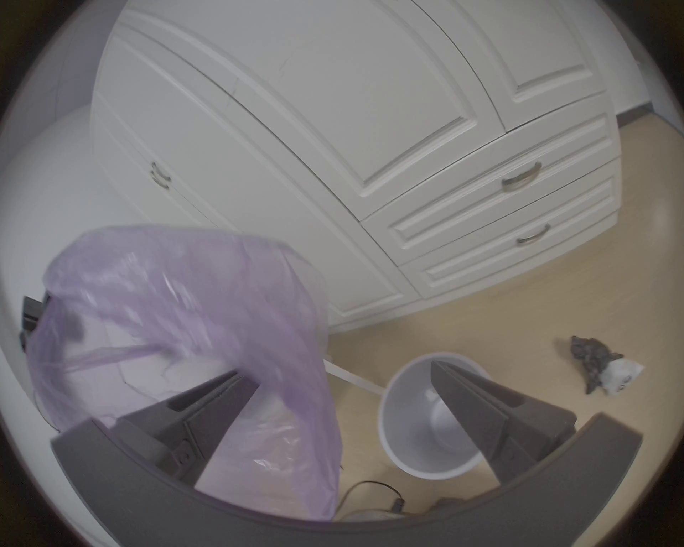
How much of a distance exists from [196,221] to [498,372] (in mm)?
1096

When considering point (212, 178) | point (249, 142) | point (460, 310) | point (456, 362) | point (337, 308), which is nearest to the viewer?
point (456, 362)

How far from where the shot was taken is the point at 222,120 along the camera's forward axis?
316 mm

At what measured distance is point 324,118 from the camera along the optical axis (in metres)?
0.305

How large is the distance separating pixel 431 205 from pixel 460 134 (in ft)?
0.546

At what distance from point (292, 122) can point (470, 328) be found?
74.1cm

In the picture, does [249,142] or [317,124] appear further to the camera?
[249,142]

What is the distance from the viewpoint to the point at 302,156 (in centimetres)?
36.8

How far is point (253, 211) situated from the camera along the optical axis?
50.2 cm

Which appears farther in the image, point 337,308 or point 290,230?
point 337,308

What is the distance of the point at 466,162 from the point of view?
0.299 meters

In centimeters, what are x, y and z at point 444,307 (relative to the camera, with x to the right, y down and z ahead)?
(38.3, 12.3, 62.5)

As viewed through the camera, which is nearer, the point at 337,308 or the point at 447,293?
the point at 447,293

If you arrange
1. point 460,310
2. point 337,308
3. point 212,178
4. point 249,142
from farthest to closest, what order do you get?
1. point 337,308
2. point 460,310
3. point 212,178
4. point 249,142

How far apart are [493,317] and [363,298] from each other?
45.2 cm

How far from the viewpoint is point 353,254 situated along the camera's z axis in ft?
1.799

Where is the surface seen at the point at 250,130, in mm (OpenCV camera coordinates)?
(-210, -332, 335)

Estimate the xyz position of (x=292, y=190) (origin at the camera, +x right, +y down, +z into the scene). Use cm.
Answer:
(-12.3, -21.2, 43.7)

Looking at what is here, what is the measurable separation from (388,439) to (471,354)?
357 millimetres

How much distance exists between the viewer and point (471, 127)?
0.824 ft

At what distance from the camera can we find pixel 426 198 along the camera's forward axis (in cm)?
38.0

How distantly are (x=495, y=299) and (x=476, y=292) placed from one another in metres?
0.074

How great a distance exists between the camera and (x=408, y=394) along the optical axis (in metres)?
0.366
